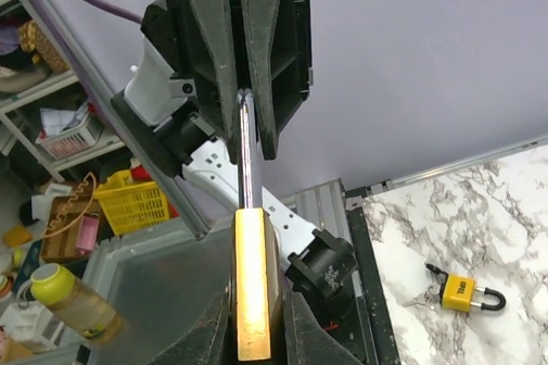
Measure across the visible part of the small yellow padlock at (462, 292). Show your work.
Physical size ≈ 4.8 cm
Opposite edges: (457, 310), (468, 277)
Size in the image = √((468 - 457)² + (310 - 277)²) = 35 px
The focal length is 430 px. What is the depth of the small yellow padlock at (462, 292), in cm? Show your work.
Depth = focal length × physical size / size in the image = 430 × 4.8 / 35 = 59.0 cm
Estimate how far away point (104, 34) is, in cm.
61.8
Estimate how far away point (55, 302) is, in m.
0.68
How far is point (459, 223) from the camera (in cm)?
67.0
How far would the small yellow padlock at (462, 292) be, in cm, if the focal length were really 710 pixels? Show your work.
Depth = focal length × physical size / size in the image = 710 × 4.8 / 35 = 97.4 cm
